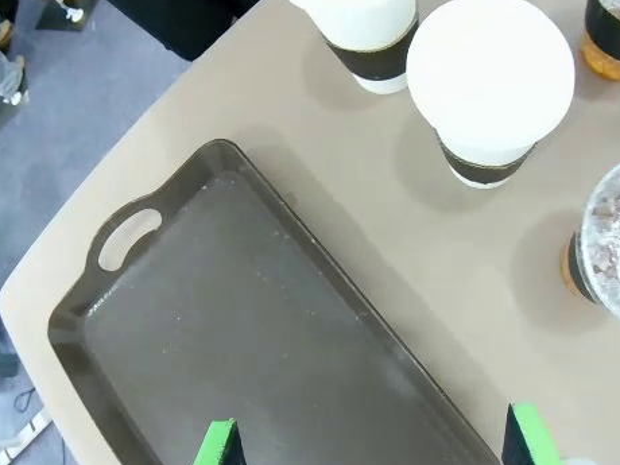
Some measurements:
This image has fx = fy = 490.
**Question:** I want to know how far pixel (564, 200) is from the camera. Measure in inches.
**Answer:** roughly 14.2 in

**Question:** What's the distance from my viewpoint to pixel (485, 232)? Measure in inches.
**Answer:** roughly 14.9 in

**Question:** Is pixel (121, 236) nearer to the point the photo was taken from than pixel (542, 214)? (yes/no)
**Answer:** no

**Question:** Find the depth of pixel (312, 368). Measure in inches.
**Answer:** roughly 15.9 in

